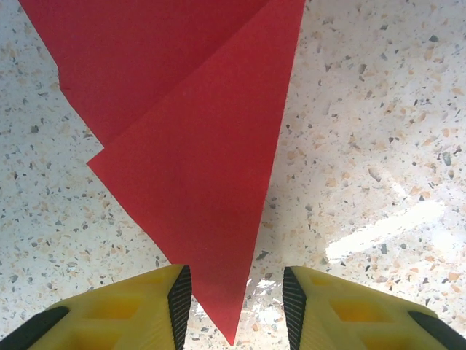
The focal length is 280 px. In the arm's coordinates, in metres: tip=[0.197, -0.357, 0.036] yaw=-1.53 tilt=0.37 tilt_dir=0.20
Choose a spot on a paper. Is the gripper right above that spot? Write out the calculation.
Paper: pixel (186, 127)
Spot straight below the gripper: (240, 249)
Error right in the picture ≈ -0.021 m
Error up in the picture ≈ 0.051 m
Picture right, in the arm's axes = (cos(yaw), sin(yaw)) = (cos(-1.53), sin(-1.53)) = (0.041, -0.999)
Picture up, in the arm's axes = (-sin(yaw), cos(yaw)) = (0.999, 0.041)
Move = error right · picture right + error up · picture up = -0.021 · (0.041, -0.999) + 0.051 · (0.999, 0.041) = (0.050, 0.023) m
New position = tip + move = (0.197, -0.357) + (0.050, 0.023) = (0.247, -0.334) m
Length of the move = √(0.050² + 0.023²) = 0.055 m
Lined up (within 0.02 m)? 0.055 ≥ 0.02, so no
